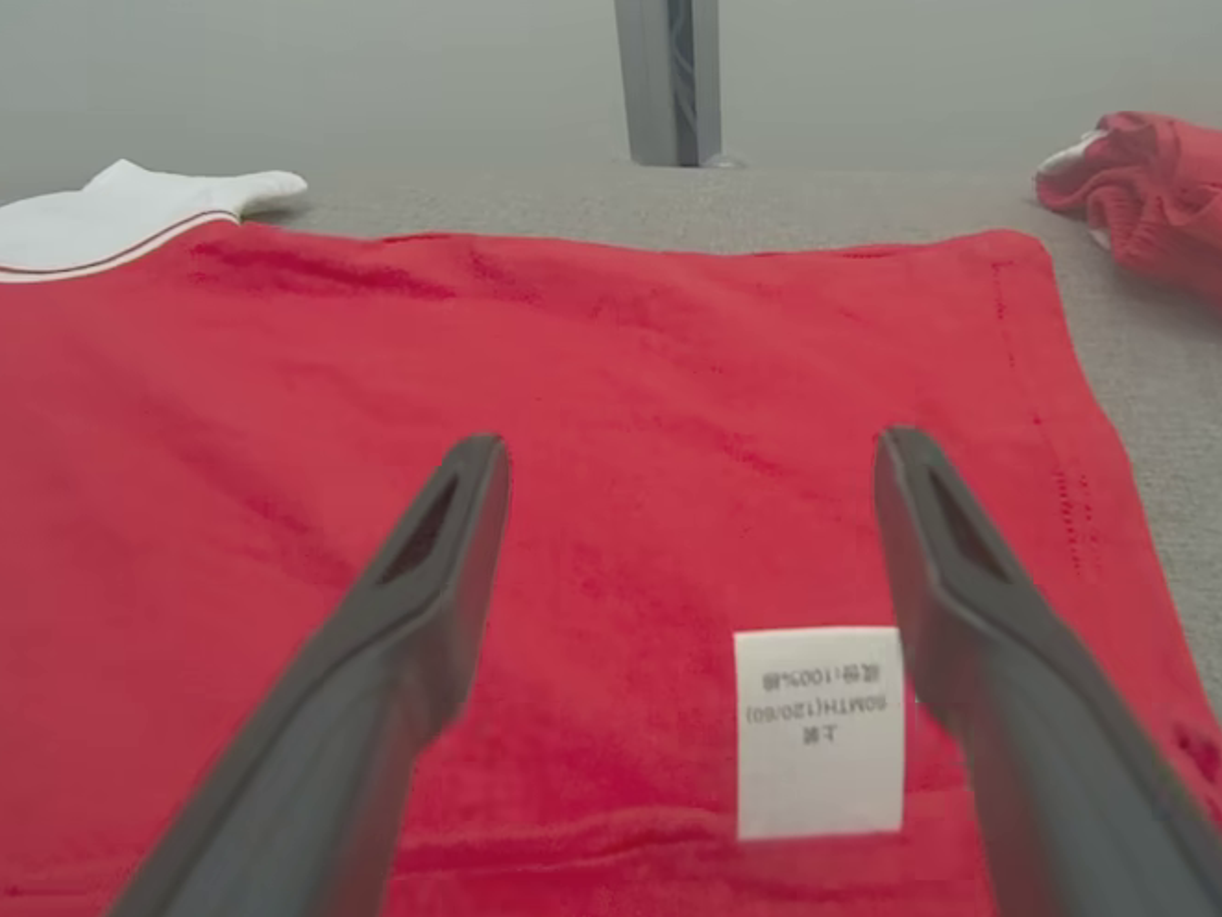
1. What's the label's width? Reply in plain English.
I'd estimate 2.6 cm.
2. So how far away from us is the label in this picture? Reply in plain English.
The label sits about 14.2 cm away.
